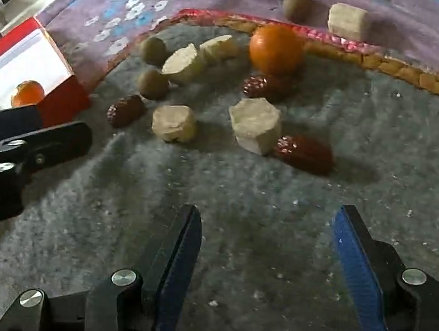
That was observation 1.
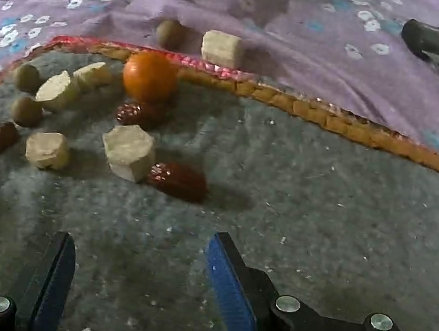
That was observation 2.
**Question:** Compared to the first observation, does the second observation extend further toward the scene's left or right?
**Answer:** right

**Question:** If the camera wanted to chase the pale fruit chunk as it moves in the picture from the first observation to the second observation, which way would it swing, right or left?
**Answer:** left

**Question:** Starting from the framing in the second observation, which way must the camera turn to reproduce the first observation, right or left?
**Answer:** left

